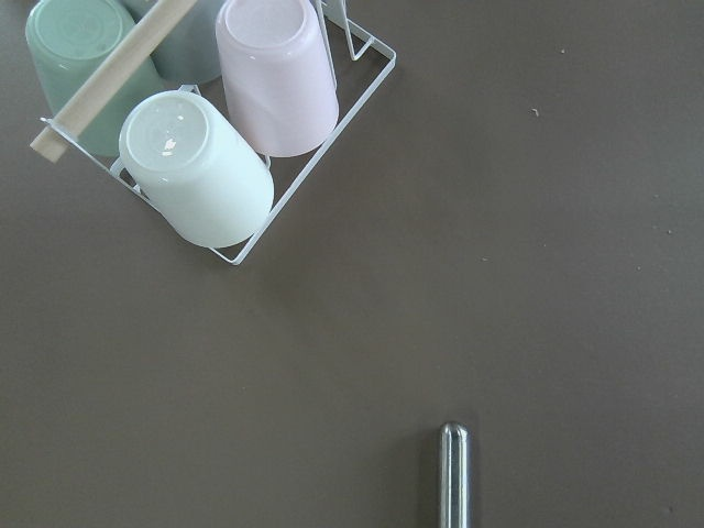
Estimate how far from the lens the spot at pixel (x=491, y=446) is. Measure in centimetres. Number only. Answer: 39.4
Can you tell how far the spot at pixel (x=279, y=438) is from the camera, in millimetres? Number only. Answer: 397
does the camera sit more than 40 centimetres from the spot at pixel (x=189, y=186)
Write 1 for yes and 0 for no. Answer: 0
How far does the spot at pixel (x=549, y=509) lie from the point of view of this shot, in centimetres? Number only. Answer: 38.7
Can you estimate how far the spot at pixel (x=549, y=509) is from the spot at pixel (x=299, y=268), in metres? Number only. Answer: 0.267
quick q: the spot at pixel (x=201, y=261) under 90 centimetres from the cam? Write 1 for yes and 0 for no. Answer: 1
